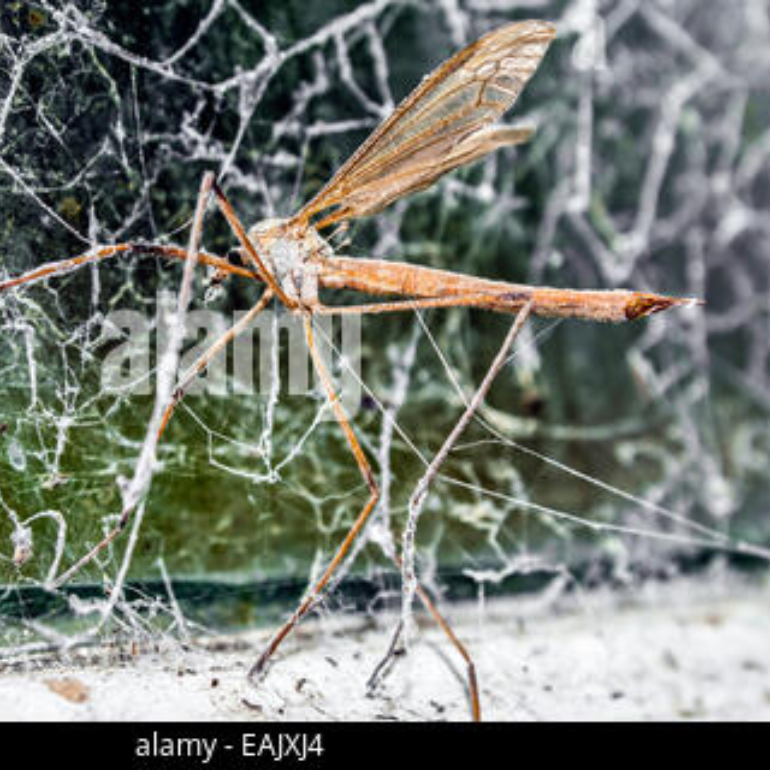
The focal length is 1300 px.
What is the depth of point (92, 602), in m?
0.070
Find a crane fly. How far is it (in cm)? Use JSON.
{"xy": [364, 193], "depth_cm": 7.5}
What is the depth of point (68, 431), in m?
0.071
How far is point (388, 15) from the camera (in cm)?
8.7
